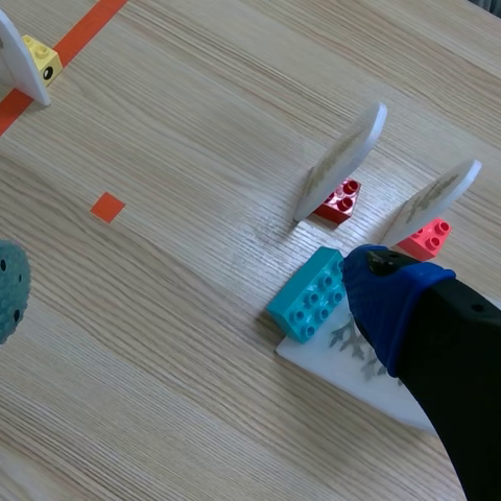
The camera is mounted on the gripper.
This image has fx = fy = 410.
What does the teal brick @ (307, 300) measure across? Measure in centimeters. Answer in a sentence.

To fit around the teal brick @ (307, 300), the fingers should spread 3.7 centimeters.

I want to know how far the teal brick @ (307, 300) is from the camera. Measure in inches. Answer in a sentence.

The teal brick @ (307, 300) is at a depth of 11.1 inches.

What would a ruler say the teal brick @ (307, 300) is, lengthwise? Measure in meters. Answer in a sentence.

A ruler laid along the teal brick @ (307, 300) would read about 0.066 meters.

